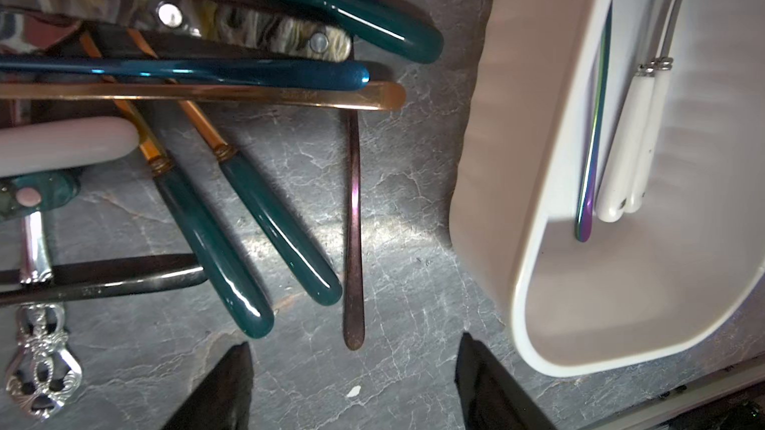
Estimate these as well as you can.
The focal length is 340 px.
Please estimate how far the white storage box at pixel (615, 301) lies ahead of the gripper tips along its pointing axis.
Answer:
75 millimeters
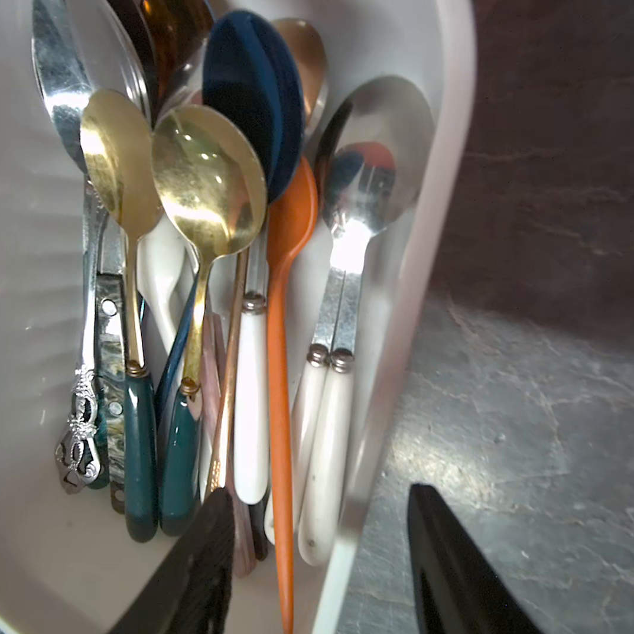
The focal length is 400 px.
Please estimate how far the spoon at pixel (372, 153) lies ahead of the gripper tips along its pointing axis.
Answer:
78 millimeters
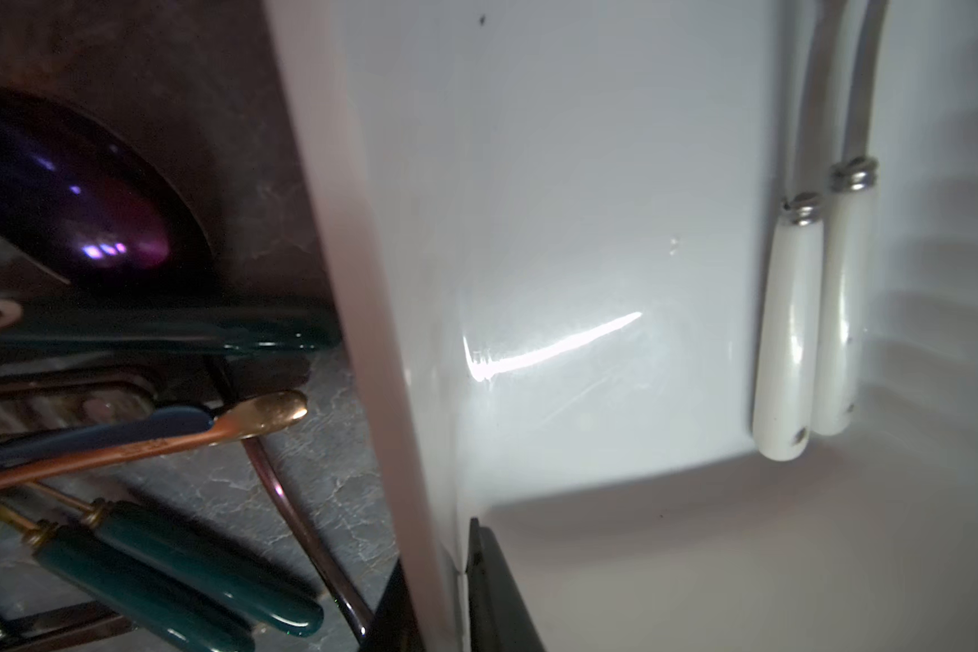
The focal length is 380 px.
Please estimate how far the dark spoon bowl at pixel (34, 164) lies ahead of the gripper tips along its pointing axis.
Answer:
10 millimeters
